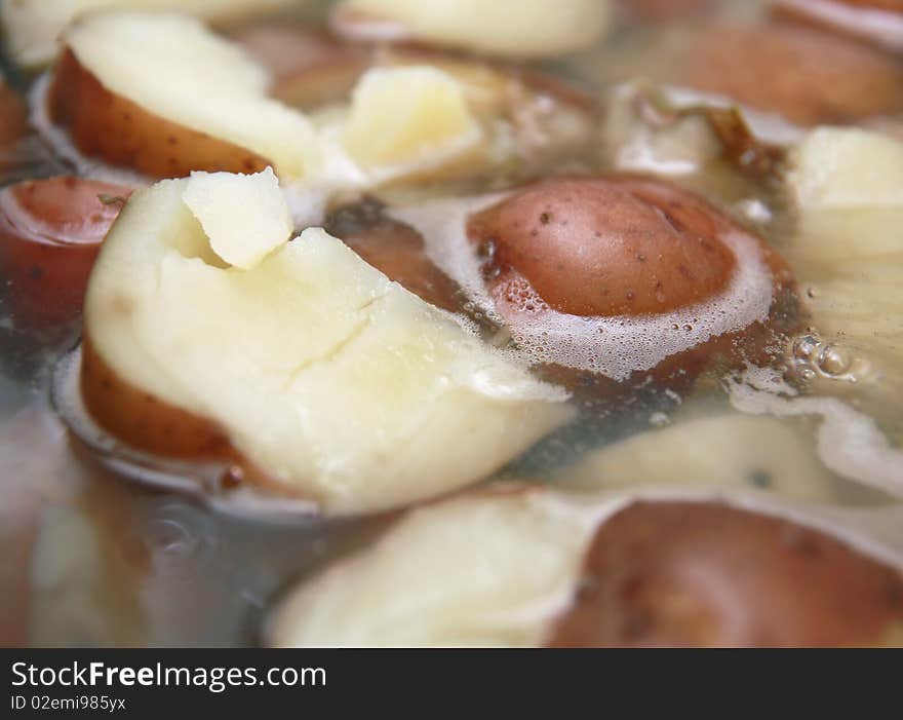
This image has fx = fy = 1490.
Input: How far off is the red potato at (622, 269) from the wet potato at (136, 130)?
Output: ~3 inches
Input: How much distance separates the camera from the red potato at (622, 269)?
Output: ~8 inches
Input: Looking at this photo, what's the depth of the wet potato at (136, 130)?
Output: ~8 inches
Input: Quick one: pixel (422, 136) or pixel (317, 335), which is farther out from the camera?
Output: Pixel (422, 136)
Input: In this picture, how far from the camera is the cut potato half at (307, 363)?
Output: ~7 inches
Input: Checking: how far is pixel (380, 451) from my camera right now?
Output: ~7 inches
